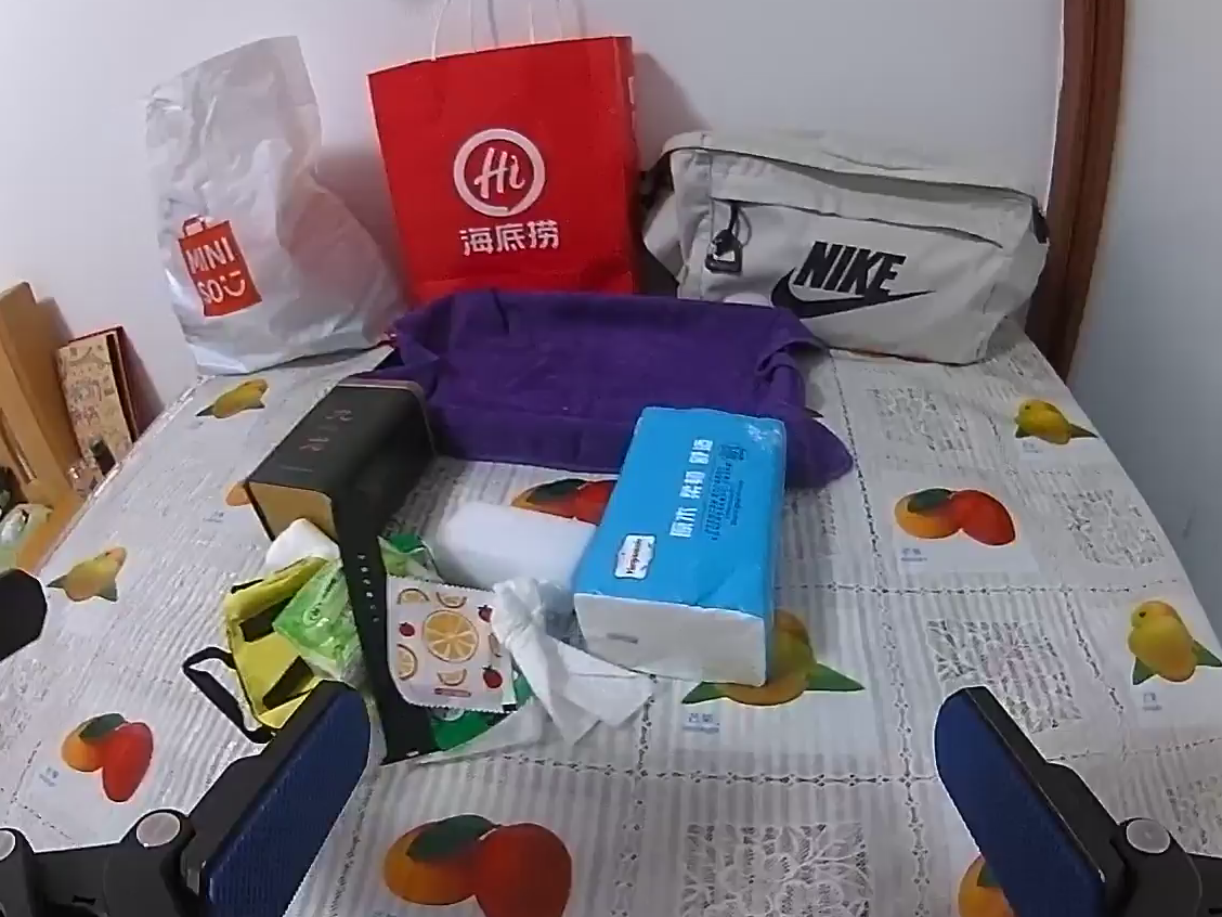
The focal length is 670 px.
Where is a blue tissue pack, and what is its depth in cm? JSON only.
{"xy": [672, 583], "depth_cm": 29.7}
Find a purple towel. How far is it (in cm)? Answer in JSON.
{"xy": [528, 378], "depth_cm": 54.6}
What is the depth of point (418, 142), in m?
0.524
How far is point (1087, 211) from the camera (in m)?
0.594
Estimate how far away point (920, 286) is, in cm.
52.5
